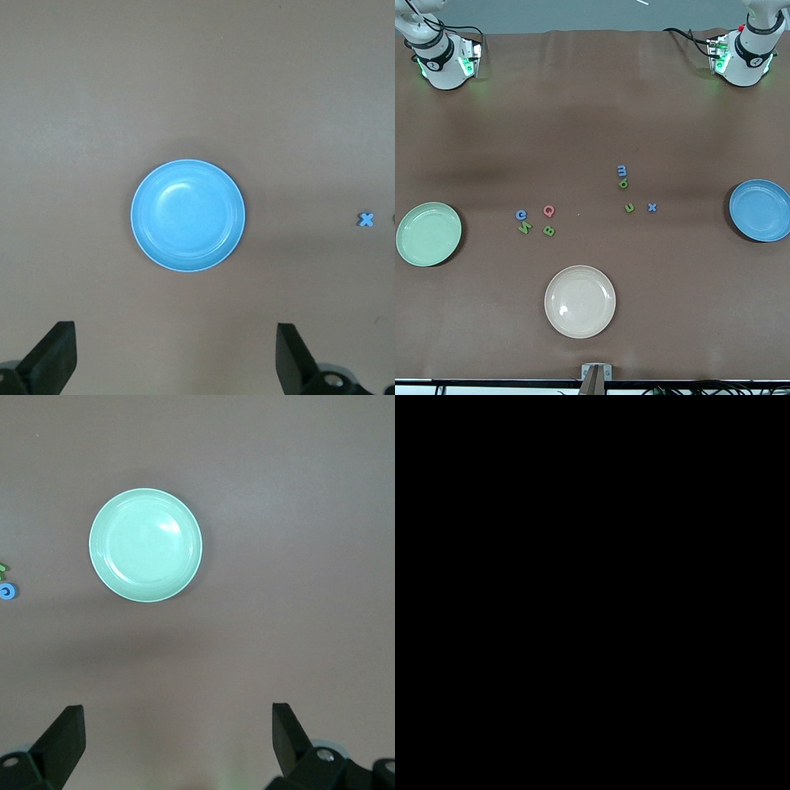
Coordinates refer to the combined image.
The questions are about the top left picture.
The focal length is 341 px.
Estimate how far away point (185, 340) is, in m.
0.65
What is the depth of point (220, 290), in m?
0.64
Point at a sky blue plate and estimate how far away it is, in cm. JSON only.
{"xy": [188, 216], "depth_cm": 61.5}
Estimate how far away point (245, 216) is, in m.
0.62
